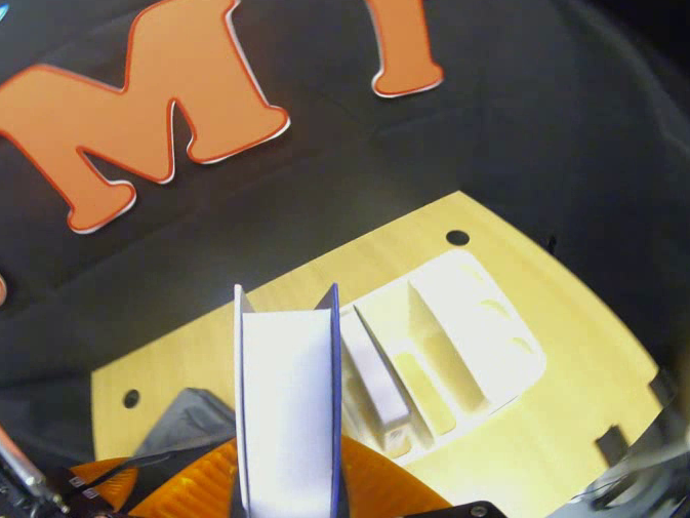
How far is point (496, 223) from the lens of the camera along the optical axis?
76.9cm

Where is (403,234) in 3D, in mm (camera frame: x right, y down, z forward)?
(144, -70, 793)

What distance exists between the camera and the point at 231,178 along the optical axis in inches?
19.86

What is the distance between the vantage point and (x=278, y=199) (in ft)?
1.95

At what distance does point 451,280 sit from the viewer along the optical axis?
1.557 feet

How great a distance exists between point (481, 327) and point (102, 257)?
63.0 centimetres

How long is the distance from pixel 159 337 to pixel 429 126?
854mm

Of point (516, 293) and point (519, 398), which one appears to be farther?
point (516, 293)

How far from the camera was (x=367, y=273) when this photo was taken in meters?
0.73

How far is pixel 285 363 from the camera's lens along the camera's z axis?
0.10 m

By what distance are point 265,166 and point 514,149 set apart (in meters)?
0.70

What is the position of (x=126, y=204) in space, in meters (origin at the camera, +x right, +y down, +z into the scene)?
(-0.329, -0.110, 0.421)

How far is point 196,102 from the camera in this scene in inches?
14.64

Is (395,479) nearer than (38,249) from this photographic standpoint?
Yes

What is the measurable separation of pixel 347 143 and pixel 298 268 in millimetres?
357

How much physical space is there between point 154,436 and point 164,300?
34.0 centimetres

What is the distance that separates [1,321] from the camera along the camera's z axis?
1.241ft

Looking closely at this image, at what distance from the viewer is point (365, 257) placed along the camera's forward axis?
29.98 inches

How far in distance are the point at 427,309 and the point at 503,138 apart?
0.63 meters

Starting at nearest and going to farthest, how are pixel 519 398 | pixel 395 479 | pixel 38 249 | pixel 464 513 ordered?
pixel 464 513, pixel 395 479, pixel 38 249, pixel 519 398

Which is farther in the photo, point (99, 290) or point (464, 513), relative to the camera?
point (99, 290)

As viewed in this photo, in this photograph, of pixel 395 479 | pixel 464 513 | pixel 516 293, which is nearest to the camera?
pixel 464 513

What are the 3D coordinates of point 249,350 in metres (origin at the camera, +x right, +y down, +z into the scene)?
(-0.032, 0.035, 0.104)
